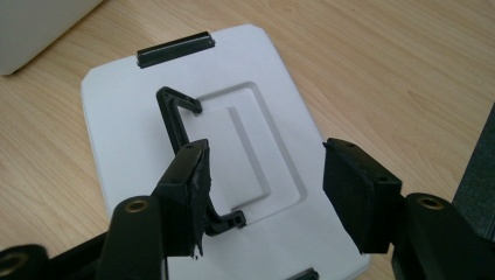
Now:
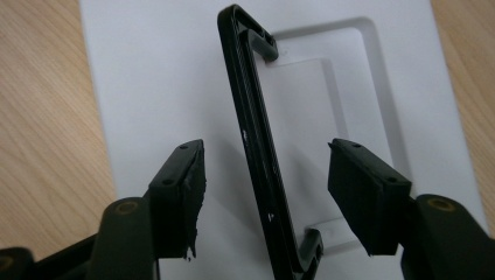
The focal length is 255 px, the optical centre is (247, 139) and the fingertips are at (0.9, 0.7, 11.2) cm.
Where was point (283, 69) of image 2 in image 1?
[205, 116]
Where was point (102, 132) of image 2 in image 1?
[97, 174]
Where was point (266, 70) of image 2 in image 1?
[195, 118]
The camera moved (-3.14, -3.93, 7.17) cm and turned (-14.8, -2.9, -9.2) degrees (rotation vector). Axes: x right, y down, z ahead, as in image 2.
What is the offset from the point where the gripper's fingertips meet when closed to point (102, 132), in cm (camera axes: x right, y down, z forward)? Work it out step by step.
Same point in image 1: (97, 174)
Lens distortion: small
Corrected for the turn = (97, 174) rotated by (14.8, 2.9, 9.2) degrees = (114, 85)
Parallax in y = 85 - 132 = -47 px
Pixels from centre = 85 - 139 = -54 px
Depth = (focal length * move down - pixels from centre * move ahead) / parallax = (255 * (-3.93) - (-54) * 7.17) / (-47) = (-1002.15 - (-387.18)) / (-47) = -614.97 / (-47) = 13.1 cm
Right of the camera = (x - centre x) * depth / focal length = (102 - 247) * 13.1 / 255 = -7.4 cm
Down from the camera = (y - centre y) * depth / focal length = (132 - 139) * 13.1 / 255 = -0.4 cm
Offset = (right, down, depth) - fingertips = (-7.4, -0.4, 13.1) - (0.9, 0.7, 11.2) = (-8.3, -1.1, 1.9) cm
Would closing now pinch that exact spot? no
